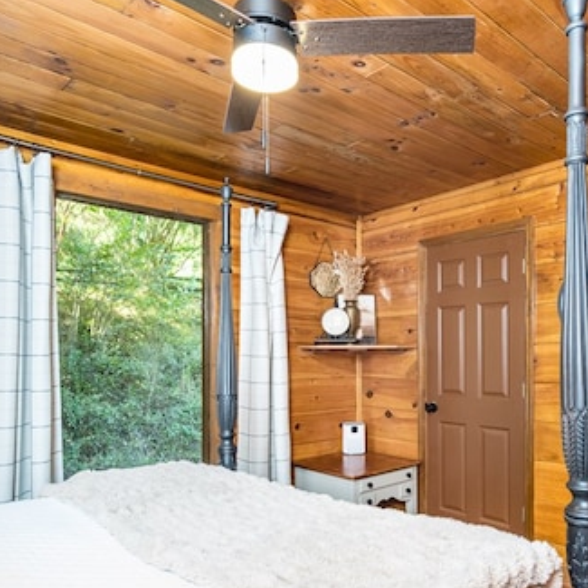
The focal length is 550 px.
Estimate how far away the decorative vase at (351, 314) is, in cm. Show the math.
Edge pixels: (342, 295), (351, 340)
True size ≈ 30.5 cm
Apparent size = √((351 - 342)² + (340 - 295)²) = 46 px
Distance from the camera = focal length · true size / apparent size = 550 · 30.5 / 46 = 364.7 cm
